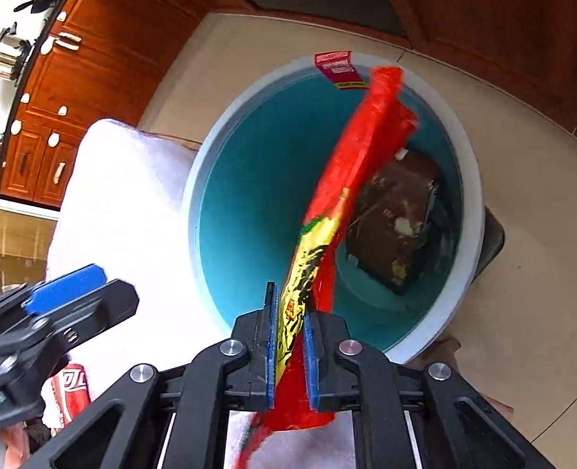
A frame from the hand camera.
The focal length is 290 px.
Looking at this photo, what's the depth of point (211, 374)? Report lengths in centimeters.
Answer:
6.9 cm, roughly.
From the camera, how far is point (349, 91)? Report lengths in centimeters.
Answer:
Point (349, 91) sits about 20.4 cm away.
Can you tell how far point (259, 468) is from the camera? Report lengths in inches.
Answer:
I'd estimate 5.6 in.
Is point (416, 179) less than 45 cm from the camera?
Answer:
yep
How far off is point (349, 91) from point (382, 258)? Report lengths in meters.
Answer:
Around 0.193 m.
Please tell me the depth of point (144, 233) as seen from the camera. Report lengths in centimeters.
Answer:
25.1 cm, roughly.
